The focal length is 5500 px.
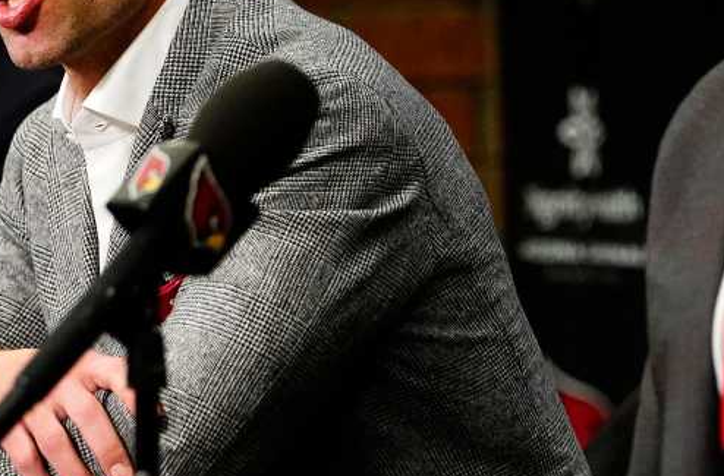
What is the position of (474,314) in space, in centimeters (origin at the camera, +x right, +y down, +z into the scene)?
(11, 7, 538)

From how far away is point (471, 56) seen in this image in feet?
29.8

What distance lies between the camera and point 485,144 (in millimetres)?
9081

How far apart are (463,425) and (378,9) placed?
12.1 ft

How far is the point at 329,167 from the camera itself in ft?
17.0

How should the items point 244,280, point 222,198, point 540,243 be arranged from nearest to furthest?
point 222,198
point 244,280
point 540,243

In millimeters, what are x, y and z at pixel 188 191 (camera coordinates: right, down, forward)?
(-121, -33, 3842)

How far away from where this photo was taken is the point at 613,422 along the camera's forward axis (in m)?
6.10

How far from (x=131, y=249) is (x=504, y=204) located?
479 centimetres

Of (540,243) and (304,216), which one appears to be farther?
(540,243)

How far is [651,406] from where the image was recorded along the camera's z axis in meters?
4.54

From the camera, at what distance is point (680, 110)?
4.74 metres

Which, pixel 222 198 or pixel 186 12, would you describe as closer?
pixel 222 198

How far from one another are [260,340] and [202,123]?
1.00m

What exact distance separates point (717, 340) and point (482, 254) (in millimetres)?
1186

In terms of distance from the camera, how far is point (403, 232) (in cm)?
525

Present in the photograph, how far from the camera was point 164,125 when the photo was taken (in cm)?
551

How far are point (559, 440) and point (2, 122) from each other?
1.96 m

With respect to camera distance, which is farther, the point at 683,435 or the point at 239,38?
the point at 239,38

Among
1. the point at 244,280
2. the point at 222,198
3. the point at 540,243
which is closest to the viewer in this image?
the point at 222,198

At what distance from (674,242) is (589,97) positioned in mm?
3578

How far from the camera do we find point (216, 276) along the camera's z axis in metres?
5.07

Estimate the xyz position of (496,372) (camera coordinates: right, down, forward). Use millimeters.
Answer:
(131, 132, 5402)
